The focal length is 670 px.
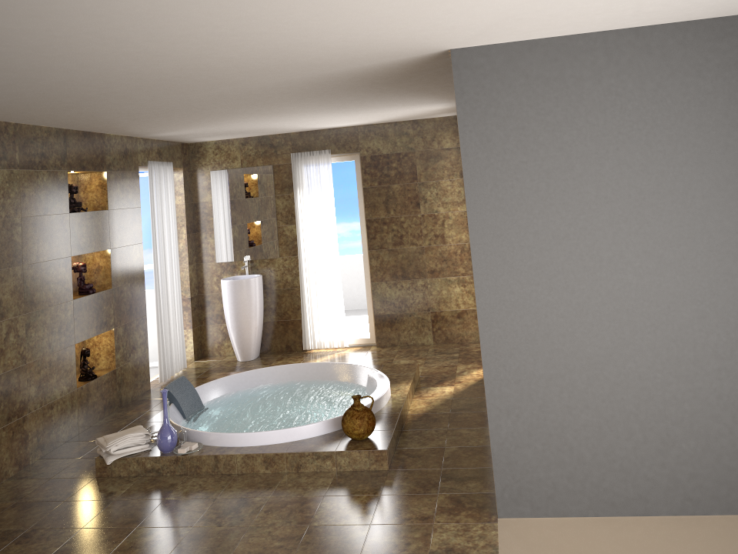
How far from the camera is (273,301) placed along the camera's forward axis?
794cm

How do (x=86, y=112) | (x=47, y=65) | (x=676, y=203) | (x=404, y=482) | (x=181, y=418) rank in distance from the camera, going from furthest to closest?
1. (x=181, y=418)
2. (x=86, y=112)
3. (x=404, y=482)
4. (x=676, y=203)
5. (x=47, y=65)

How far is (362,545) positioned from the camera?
3.72 metres

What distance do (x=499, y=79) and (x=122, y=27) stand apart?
197cm

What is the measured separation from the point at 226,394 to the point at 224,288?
1.65m

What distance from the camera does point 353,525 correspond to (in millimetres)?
3925

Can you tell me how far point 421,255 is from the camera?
757 centimetres

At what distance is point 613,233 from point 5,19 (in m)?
2.98

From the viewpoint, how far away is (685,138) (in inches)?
133

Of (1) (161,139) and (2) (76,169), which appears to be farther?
(1) (161,139)

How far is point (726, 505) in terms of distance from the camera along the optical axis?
363cm

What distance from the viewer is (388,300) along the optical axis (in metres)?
7.71

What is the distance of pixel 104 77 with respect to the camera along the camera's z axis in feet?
11.5

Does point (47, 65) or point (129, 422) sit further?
point (129, 422)

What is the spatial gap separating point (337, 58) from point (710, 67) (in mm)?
1987

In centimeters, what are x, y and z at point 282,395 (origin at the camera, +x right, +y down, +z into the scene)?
(-74, 97, 608)

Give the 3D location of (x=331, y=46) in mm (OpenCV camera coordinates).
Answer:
(-193, -1146, 3208)

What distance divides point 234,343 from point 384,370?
6.91ft

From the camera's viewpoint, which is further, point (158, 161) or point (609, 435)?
point (158, 161)

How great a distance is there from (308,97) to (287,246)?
3.11 metres

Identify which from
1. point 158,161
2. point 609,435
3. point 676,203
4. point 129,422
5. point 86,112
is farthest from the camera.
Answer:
point 158,161

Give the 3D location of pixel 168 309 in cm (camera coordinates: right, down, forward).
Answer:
(-209, 32, 726)

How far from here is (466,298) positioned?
7.55m
